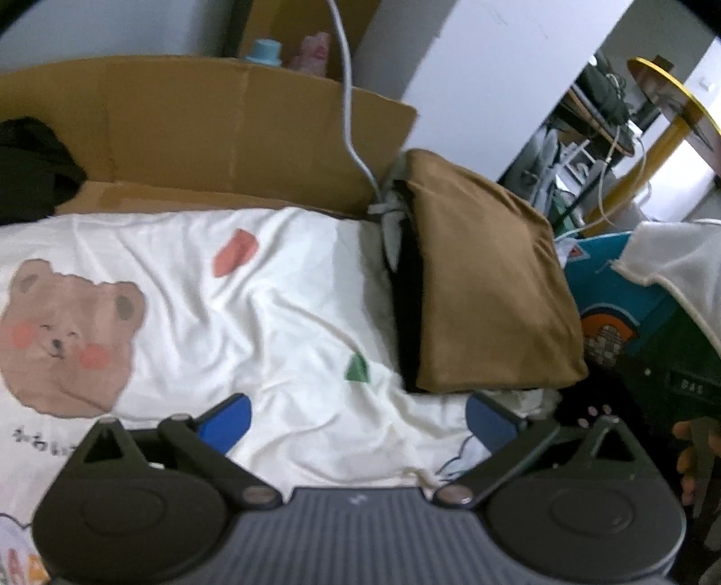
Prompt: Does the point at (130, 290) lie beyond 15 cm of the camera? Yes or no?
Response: yes

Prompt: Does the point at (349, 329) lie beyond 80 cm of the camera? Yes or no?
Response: no

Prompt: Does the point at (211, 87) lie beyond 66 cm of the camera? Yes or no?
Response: no

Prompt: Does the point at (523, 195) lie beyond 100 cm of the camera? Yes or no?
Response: no

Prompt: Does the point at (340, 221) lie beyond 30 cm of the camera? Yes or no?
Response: yes

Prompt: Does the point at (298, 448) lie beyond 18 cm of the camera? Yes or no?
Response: yes

